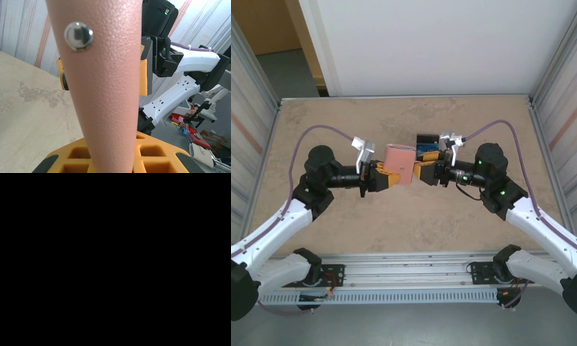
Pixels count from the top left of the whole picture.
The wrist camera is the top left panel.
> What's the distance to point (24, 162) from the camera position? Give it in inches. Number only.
13.0
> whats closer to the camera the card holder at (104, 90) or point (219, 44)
card holder at (104, 90)
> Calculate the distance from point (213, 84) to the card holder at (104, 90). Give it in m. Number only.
0.524
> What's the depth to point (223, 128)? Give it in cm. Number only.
241.4
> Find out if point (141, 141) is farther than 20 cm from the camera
No.
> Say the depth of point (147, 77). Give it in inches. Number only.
5.3
